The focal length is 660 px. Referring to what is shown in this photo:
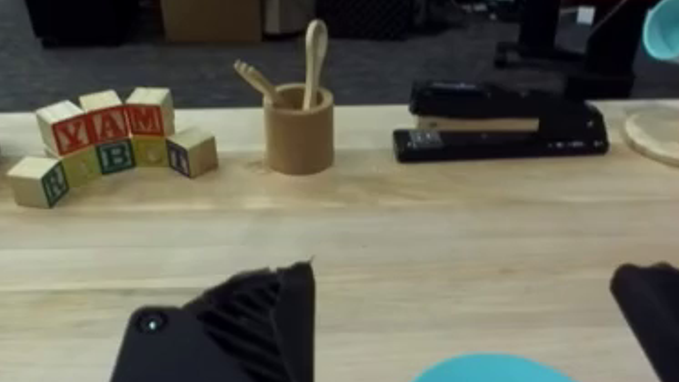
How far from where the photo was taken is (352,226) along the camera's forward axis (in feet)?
1.638

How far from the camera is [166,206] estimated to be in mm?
522

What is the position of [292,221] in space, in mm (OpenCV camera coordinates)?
(-36, 23, 506)

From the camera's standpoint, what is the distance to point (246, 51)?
307.5 cm

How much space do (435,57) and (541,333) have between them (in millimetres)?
2690

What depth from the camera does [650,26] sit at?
1.991 feet

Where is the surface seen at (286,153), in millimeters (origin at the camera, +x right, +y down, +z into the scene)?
(-44, -31, 554)

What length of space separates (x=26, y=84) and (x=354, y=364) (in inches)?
110.28

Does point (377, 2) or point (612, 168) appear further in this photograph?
point (377, 2)

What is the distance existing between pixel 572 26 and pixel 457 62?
1.983 feet

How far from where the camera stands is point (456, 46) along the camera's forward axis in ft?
10.148

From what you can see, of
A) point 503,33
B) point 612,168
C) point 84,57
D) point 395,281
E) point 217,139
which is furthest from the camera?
point 503,33

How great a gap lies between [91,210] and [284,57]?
2.565m

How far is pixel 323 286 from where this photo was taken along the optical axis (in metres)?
0.442

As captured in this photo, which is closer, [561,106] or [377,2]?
[561,106]

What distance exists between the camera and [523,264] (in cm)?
46.2

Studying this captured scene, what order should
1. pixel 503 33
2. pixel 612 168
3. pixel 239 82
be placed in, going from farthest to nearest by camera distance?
pixel 503 33
pixel 239 82
pixel 612 168

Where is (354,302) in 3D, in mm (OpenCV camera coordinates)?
(9, 73, 429)

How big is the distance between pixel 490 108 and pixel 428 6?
303.1 centimetres

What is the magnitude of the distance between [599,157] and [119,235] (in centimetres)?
40.7

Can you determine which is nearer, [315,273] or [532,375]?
[532,375]

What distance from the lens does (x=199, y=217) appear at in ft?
1.673

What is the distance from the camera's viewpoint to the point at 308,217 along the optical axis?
51.0 centimetres
